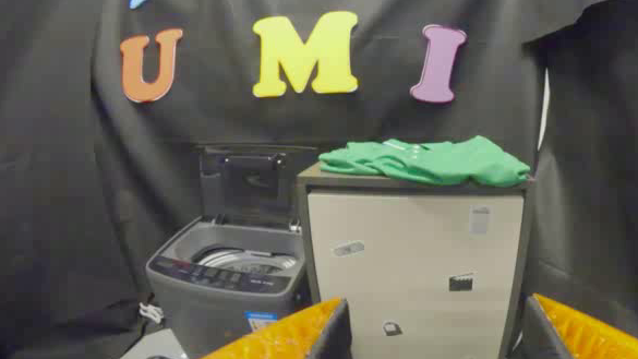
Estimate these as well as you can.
* **3D dist point x=216, y=143 to the cabinet at x=411, y=292 (mm):** 981
* **true distance point x=584, y=31 to point x=212, y=169 (mm):** 1102
* **larger camera distance point x=584, y=31 or point x=540, y=266:** point x=540, y=266
* **point-to-point distance point x=540, y=266–point x=373, y=0 (mm):** 1157
* **the cabinet at x=411, y=292 distance to camera (mm):** 565
